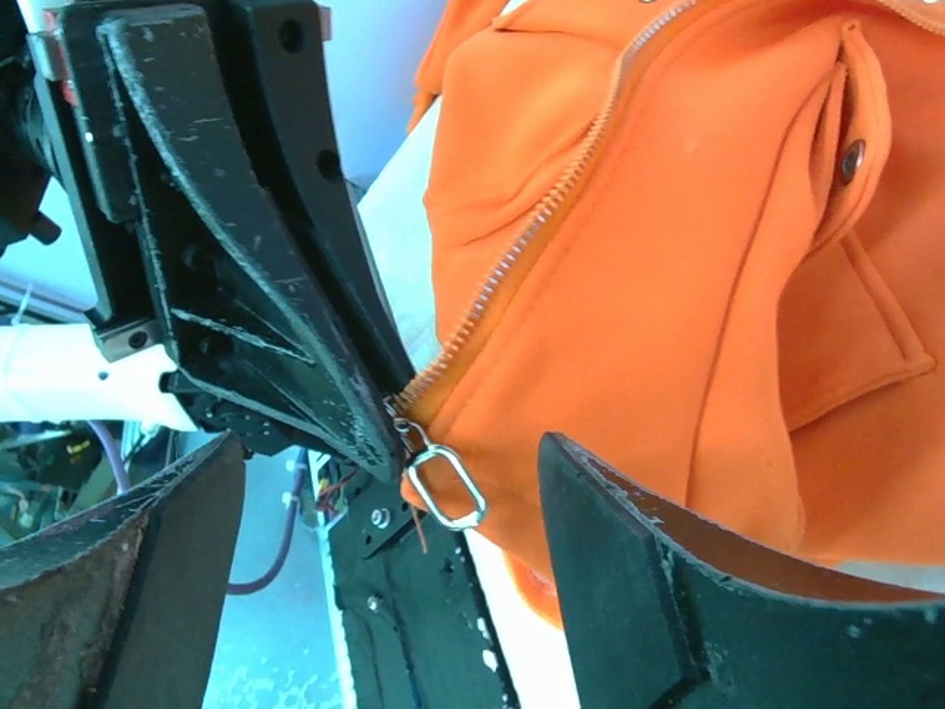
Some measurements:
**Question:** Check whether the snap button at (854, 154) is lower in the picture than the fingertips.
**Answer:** no

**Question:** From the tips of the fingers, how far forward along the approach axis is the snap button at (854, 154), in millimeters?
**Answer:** 92

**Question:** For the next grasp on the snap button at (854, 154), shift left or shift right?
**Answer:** right

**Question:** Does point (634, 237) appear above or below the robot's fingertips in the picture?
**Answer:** above

